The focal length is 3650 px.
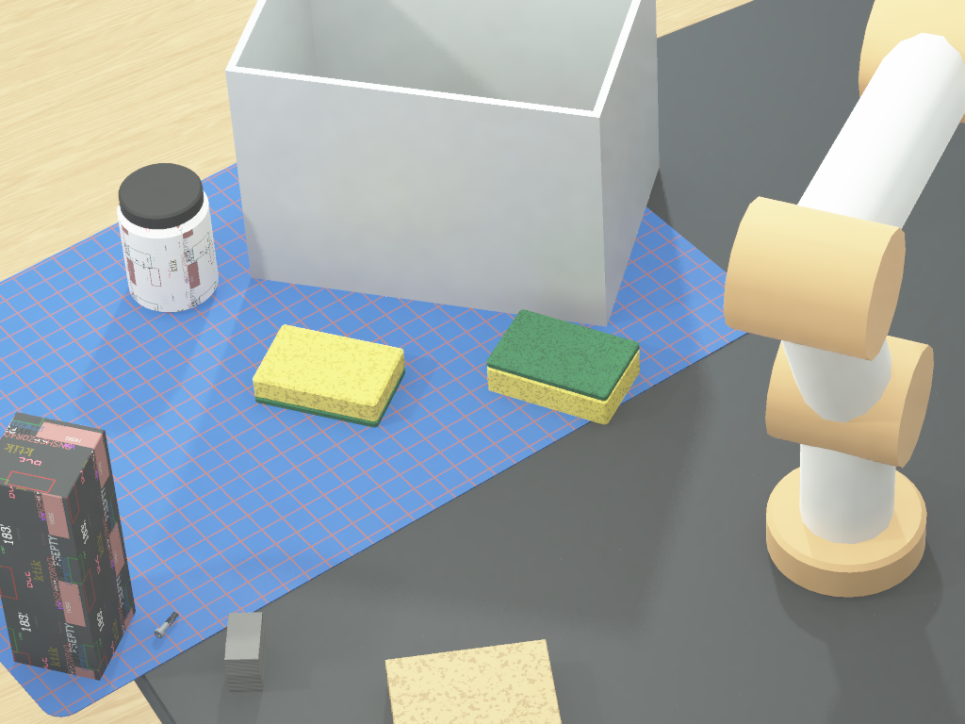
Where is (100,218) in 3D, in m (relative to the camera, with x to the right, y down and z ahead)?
(-0.431, -0.162, 4.116)

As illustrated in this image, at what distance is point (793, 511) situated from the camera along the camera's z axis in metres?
2.740

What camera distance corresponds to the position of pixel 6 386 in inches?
115.24

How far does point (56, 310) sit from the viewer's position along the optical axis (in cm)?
298.9

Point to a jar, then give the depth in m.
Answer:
[167,238], 2.917 m

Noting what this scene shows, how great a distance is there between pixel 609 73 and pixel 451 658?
0.486 metres

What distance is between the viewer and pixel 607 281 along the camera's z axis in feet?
9.577

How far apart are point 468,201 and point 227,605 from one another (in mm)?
386

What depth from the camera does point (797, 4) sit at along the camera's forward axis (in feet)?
10.604

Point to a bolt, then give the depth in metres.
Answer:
(166,625), 2.725 metres

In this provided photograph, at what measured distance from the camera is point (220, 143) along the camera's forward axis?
13.777ft

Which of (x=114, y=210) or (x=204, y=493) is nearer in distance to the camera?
(x=204, y=493)

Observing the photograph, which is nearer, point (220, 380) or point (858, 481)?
point (858, 481)

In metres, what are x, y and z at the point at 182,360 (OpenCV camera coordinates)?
(-0.242, -0.001, 2.939)

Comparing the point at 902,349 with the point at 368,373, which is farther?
the point at 368,373

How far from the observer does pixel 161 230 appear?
2.917m

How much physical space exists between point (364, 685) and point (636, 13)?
0.589 m

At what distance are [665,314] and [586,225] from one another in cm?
12.3

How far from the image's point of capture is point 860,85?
2.668 m
